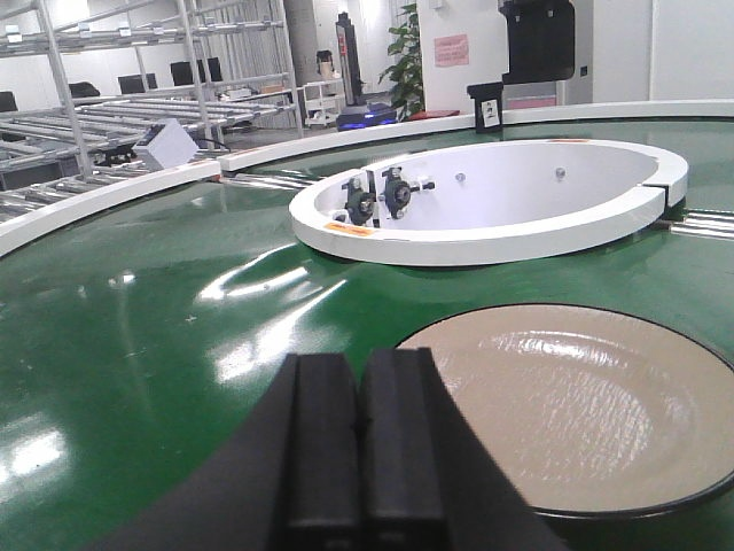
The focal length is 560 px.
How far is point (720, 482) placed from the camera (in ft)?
0.825

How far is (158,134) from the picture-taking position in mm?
1740

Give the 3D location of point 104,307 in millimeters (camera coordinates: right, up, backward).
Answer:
(-292, -66, -659)

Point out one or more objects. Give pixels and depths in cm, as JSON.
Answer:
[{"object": "disk", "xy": [579, 408], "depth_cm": 33.8}]

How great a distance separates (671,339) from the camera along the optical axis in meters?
0.365

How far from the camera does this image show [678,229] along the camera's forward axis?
2.218 feet

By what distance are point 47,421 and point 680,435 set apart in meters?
0.431

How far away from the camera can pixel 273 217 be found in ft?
3.149

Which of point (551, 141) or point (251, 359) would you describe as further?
point (551, 141)

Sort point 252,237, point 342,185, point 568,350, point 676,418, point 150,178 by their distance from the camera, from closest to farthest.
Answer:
1. point 676,418
2. point 568,350
3. point 252,237
4. point 342,185
5. point 150,178

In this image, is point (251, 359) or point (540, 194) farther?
point (540, 194)

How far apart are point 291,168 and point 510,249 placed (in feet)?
2.820

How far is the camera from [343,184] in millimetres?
1022

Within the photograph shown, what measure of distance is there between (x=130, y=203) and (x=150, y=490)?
0.966m

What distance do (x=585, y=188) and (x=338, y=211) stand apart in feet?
1.512

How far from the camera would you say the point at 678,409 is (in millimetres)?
315

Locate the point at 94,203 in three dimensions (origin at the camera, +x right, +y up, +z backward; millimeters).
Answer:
(-532, 95, -1154)

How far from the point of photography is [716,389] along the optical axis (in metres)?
0.315
